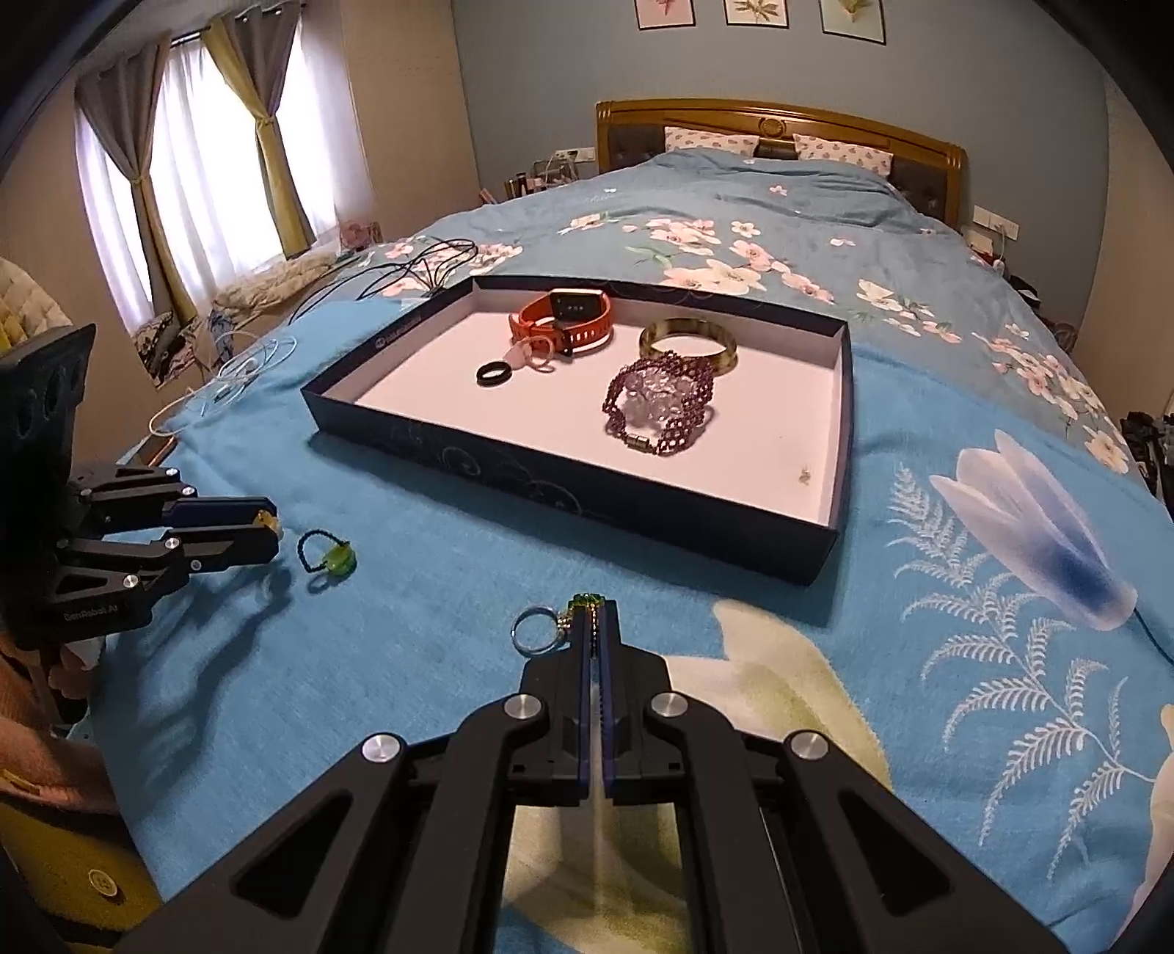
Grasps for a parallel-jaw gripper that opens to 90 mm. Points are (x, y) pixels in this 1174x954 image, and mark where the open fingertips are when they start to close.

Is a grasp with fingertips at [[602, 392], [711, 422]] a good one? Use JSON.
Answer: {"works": true}

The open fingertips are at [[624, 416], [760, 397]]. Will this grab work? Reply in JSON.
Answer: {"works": false, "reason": "slips"}

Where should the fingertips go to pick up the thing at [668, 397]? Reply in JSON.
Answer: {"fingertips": [[586, 409], [727, 389]]}

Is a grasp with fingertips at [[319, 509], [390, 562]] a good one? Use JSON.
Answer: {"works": false, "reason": "slips"}

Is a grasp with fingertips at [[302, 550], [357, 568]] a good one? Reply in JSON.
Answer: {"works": true}

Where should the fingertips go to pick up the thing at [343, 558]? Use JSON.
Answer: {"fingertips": [[295, 533], [367, 589]]}

